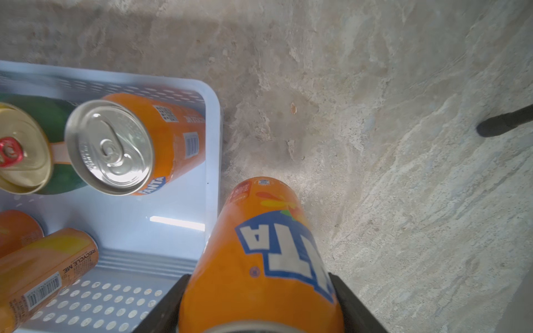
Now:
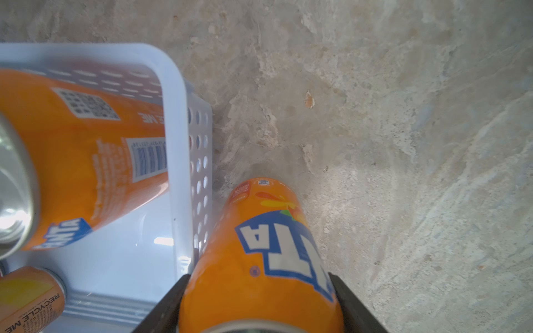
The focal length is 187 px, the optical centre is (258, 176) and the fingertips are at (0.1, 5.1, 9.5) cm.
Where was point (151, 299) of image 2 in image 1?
[170, 254]
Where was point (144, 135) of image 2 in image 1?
[189, 131]
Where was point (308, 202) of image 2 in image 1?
[290, 181]
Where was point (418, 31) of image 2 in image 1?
[366, 66]
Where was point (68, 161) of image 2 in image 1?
[165, 146]
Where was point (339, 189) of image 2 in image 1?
[312, 172]
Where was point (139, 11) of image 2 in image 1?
[170, 34]
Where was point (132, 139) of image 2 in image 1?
[185, 133]
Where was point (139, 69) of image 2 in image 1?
[190, 92]
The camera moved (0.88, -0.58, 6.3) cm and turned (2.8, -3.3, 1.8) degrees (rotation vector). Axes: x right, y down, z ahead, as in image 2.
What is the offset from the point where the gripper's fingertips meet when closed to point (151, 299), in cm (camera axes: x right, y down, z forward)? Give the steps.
Match in image 1: (170, 254)
Lens distortion: small
With the camera's turn undone = (170, 254) rotated by (-2.8, 3.3, -1.8) degrees = (184, 265)
Parallax in y = 265 − 299 = -34 px
Pixels from centre = 265 − 176 = 89 px
Depth = (focal length × move down − pixels from centre × move ahead) / parallax = (187 × (-0.58) − 89 × 6.3) / (-34) = (-108.46 − 560.7) / (-34) = -669.16 / (-34) = 19.7 cm
Right of the camera ≈ -11.3 cm
Down from the camera ≈ 12.1 cm
From the fingertips = (right, down, depth) − fingertips = (-11.3, 12.1, 19.7) − (0.1, 5.1, 9.5) = (-11.4, 7.0, 10.2) cm
Between the fingers? no
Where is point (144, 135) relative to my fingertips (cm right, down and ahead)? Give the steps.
Match in image 1: (189, 131)
Lens distortion: small
With the camera's turn undone = (189, 131) rotated by (-2.8, 3.3, -1.8) degrees = (200, 143)
Parallax in x = 200 − 144 = 56 px
Pixels from centre = 200 − 258 = -58 px
Depth = (focal length × move right − pixels from centre × move ahead) / parallax = (187 × 0.88 − (-58) × 6.3) / 56 = (164.56 − (-365.4)) / 56 = 529.96 / 56 = 9.5 cm
Right of the camera ≈ -5.7 cm
Down from the camera ≈ -1.9 cm
From the fingertips = (right, down, depth) − fingertips = (-5.7, -1.9, 9.5) − (0.1, 5.1, 9.5) = (-5.8, -7.0, 0.0) cm
Between the fingers? no
